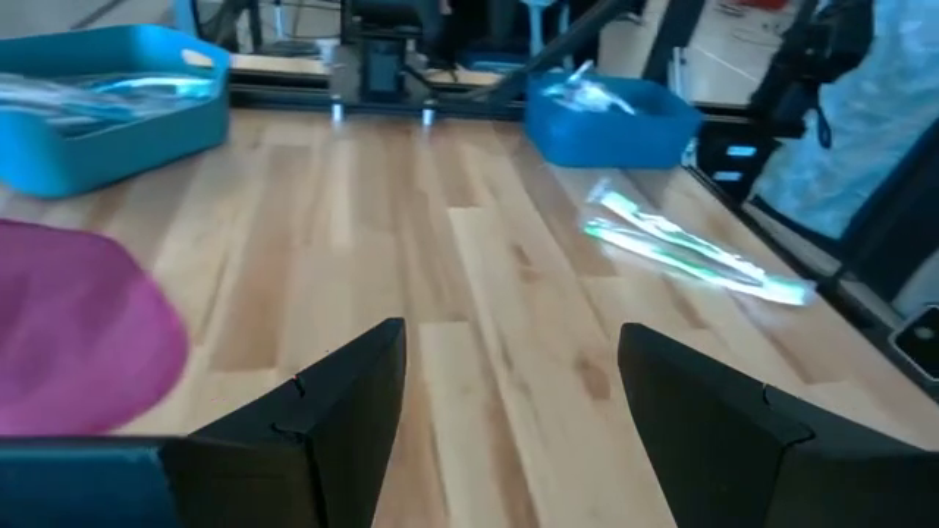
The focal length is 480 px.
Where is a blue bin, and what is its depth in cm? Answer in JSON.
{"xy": [589, 140], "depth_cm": 52.1}
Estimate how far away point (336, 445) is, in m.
0.066
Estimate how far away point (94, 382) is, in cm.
25.5
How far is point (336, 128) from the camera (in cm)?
54.2
